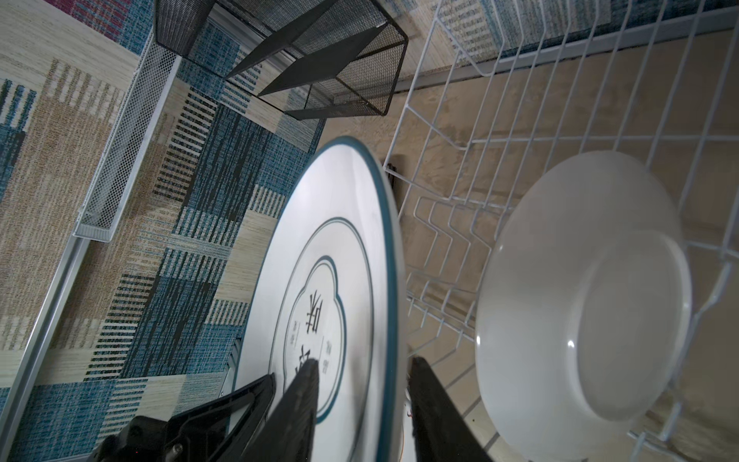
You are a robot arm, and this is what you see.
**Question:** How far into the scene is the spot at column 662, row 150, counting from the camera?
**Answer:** About 0.240 metres from the camera.

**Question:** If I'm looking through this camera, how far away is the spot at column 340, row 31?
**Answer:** Looks like 0.483 metres.

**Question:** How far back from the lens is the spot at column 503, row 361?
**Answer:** It's 0.141 metres away.

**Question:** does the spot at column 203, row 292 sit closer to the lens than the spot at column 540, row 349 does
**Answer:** Nope.

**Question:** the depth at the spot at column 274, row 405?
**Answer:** It's 0.183 metres away.

